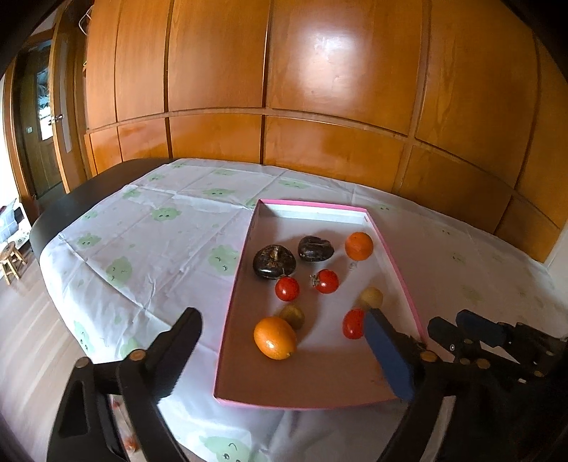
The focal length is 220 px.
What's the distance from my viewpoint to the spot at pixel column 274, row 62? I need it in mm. 404 millimeters
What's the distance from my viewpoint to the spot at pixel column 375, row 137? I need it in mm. 448 millimeters
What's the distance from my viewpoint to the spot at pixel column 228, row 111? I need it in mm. 525 millimeters
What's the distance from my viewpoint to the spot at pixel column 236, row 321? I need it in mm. 204 millimeters
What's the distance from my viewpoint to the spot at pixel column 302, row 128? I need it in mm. 496 millimeters
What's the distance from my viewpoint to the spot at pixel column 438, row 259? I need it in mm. 316 millimeters
